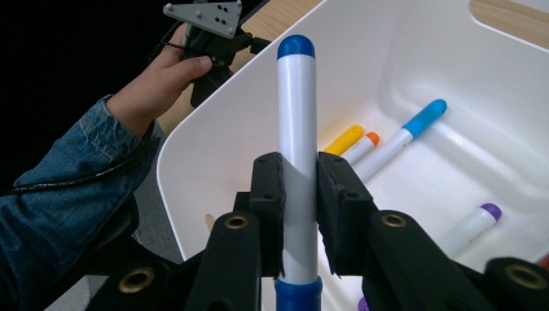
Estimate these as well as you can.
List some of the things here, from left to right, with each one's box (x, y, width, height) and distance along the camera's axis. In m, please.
white plastic bin: [158, 0, 391, 310], 0.267 m
yellow marker: [324, 124, 40, 32], 0.289 m

